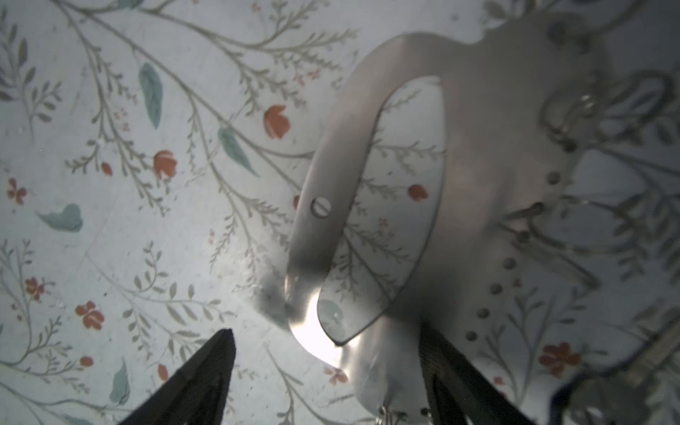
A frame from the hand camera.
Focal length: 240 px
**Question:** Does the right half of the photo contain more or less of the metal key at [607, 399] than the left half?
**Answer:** more

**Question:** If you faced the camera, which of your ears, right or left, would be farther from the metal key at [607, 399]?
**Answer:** right

